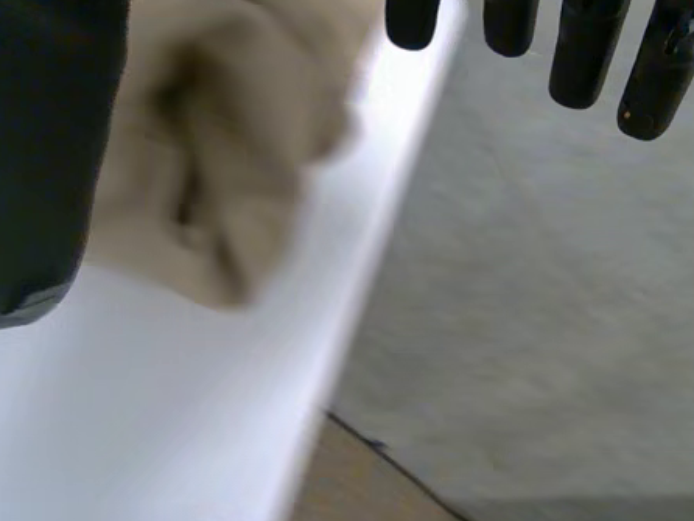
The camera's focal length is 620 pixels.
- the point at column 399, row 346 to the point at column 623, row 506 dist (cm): 53
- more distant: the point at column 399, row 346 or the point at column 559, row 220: point at column 399, row 346
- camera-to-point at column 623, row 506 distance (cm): 104
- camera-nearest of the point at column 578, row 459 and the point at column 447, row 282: point at column 447, row 282
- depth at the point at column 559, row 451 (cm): 98
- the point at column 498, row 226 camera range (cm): 71
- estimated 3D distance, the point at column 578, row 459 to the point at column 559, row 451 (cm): 4
